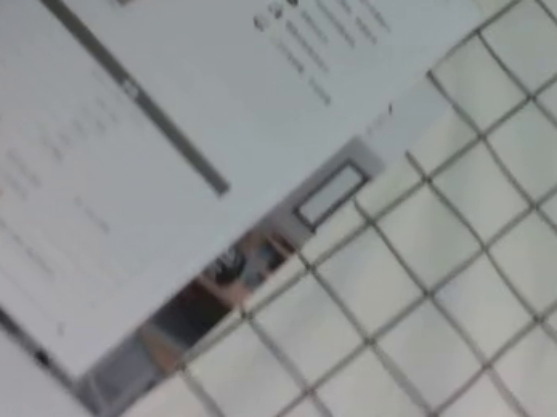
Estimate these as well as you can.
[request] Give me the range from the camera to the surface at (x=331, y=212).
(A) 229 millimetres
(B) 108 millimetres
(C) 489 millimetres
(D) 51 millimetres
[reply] (C) 489 millimetres
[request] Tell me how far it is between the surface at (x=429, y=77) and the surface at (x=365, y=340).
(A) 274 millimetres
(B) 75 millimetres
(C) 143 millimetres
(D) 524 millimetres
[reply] (C) 143 millimetres
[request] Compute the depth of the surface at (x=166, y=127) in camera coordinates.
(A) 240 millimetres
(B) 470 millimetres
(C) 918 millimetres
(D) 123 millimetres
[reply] (B) 470 millimetres
